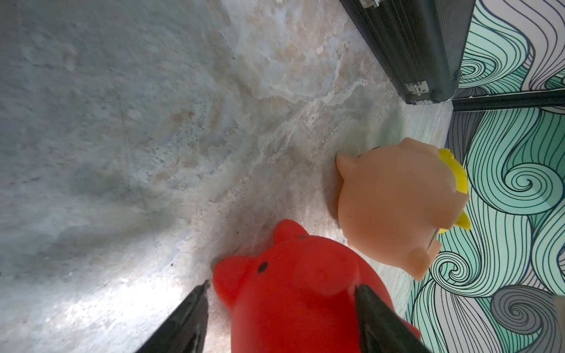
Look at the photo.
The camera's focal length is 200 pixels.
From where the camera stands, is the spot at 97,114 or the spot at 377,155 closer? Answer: the spot at 97,114
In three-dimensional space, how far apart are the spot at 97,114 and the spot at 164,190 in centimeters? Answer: 4.5 cm
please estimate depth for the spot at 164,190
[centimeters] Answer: 11.6 cm
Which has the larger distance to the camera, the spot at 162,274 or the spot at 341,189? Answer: the spot at 341,189
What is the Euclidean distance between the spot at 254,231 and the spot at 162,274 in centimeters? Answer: 6.9 cm
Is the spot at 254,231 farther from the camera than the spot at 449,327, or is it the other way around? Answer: the spot at 449,327
